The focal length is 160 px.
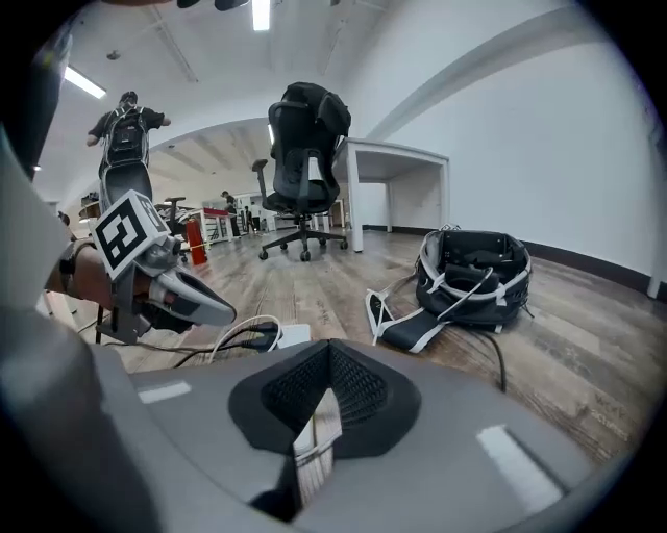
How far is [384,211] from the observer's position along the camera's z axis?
2.274 metres

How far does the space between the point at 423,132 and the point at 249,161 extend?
5.736m

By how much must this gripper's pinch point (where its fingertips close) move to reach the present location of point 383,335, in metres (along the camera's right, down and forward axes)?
(0.095, 0.073, 0.145)

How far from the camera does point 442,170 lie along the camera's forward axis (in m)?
1.124

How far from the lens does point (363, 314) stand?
14.74 inches

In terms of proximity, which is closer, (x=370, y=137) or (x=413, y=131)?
(x=413, y=131)

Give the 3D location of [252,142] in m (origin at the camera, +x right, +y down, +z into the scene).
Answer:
(-2.765, -4.224, 4.314)

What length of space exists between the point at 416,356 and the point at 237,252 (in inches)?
78.60

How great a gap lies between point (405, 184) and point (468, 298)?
1899 mm

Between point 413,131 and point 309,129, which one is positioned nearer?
point 309,129

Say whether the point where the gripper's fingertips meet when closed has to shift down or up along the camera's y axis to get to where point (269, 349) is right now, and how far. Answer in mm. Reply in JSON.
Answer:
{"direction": "down", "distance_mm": 83}

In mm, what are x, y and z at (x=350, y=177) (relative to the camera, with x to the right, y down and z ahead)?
(119, -559, 943)

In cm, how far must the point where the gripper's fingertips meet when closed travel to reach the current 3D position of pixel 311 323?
27.4

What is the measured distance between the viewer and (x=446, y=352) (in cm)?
22.1

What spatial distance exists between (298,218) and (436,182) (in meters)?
1.362

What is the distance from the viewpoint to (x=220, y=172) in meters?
4.643

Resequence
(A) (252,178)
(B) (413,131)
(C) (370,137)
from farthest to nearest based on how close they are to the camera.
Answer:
(A) (252,178) → (C) (370,137) → (B) (413,131)

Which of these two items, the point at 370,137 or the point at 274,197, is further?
the point at 370,137

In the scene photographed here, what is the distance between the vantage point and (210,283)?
707 millimetres

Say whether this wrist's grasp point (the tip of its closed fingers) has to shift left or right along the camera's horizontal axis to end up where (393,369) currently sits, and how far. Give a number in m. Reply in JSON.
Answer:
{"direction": "right", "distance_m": 0.035}

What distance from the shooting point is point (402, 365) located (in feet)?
0.212

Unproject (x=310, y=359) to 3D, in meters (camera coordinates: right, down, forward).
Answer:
(-0.013, 0.056, 0.083)

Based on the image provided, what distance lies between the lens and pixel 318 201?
1.012 meters

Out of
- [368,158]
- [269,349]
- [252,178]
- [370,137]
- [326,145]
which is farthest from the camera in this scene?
[252,178]

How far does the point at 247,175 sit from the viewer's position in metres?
4.952

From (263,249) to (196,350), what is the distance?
37.48 inches

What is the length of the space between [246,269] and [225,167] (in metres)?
6.207
